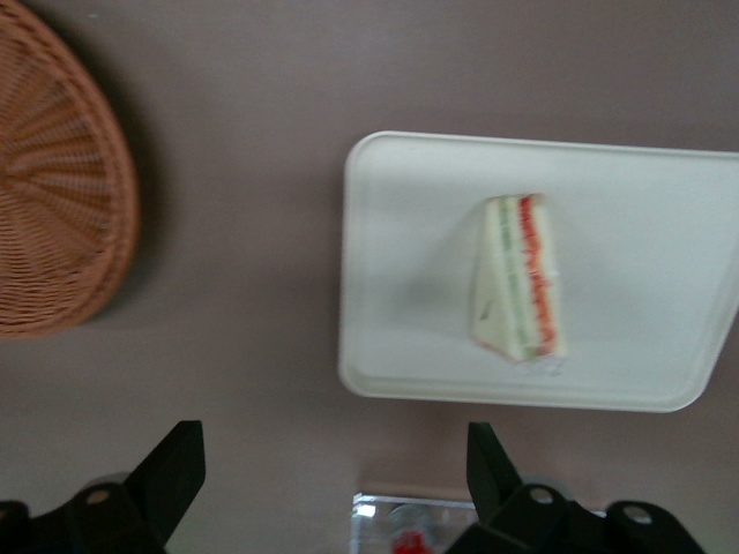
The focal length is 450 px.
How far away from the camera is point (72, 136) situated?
1.215 feet

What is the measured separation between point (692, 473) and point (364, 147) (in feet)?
1.717

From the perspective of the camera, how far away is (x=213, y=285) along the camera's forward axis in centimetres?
43.9

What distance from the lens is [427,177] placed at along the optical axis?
39.4cm

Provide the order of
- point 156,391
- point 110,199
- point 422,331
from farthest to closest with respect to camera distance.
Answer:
1. point 156,391
2. point 422,331
3. point 110,199

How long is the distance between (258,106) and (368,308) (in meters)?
0.209

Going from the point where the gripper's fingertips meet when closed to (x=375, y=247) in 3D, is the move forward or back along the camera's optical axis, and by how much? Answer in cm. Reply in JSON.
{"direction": "forward", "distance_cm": 25.6}

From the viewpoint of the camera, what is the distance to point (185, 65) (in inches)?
14.25

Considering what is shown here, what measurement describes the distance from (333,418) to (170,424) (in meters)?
0.187

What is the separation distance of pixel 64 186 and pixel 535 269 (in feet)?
1.344

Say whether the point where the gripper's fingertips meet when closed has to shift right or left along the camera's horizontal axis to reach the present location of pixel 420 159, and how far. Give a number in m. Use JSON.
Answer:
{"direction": "right", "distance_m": 0.054}

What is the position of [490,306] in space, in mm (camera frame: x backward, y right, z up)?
(-391, 103, -20)

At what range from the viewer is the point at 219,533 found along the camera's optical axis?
0.576 metres

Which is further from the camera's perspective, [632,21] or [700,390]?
[700,390]

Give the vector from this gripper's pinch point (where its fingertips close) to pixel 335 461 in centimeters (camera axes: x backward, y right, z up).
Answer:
(-36.0, -3.2, -15.6)

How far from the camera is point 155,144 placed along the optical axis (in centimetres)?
38.6

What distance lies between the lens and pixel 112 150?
13.03 inches

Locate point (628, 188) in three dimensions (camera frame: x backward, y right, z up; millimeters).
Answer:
(-392, 225, 83)

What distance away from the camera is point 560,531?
0.095m

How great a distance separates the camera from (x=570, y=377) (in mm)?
470

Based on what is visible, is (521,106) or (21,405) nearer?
(521,106)

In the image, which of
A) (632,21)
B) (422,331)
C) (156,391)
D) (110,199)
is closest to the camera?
(632,21)

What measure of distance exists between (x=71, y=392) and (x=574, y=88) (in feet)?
1.929

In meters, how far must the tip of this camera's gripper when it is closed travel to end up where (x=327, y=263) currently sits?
0.275

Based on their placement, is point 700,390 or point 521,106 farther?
point 700,390

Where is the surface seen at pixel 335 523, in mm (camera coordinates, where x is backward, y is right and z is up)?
(-563, -47, -304)

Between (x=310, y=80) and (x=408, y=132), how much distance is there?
9.1cm
